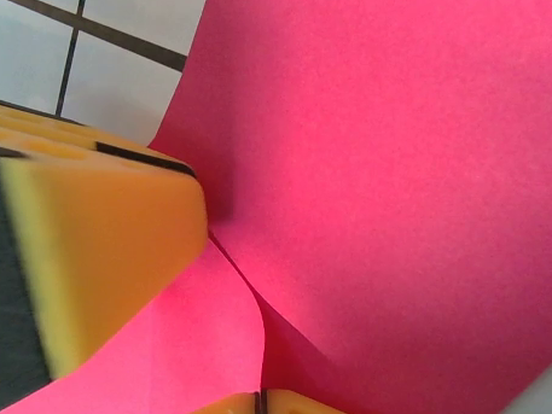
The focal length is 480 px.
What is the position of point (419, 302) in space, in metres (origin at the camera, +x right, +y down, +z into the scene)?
(0.023, 0.015, 0.077)

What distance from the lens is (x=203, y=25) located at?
0.367 feet

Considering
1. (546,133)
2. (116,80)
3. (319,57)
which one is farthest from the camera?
(116,80)

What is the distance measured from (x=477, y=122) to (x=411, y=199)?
1.5 cm

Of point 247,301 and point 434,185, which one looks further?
point 247,301

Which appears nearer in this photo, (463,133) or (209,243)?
(463,133)

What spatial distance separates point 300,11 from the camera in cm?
9.5

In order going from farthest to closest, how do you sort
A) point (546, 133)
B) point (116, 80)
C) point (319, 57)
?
point (116, 80)
point (319, 57)
point (546, 133)

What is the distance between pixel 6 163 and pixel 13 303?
2.0cm

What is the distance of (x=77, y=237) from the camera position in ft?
0.23

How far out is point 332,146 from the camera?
0.09m

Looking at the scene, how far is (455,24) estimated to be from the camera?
7.6 cm

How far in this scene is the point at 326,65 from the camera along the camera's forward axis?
0.09 metres

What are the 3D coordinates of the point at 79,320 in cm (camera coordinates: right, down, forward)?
(-3.1, 1.8, 7.2)

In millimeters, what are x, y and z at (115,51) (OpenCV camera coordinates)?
(-45, -44, 136)

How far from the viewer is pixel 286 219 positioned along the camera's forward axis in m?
0.10

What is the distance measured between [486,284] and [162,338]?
0.259 feet

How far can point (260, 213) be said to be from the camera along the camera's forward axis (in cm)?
9.9

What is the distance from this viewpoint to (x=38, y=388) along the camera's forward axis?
0.07 m

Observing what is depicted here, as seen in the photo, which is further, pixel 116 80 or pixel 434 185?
pixel 116 80
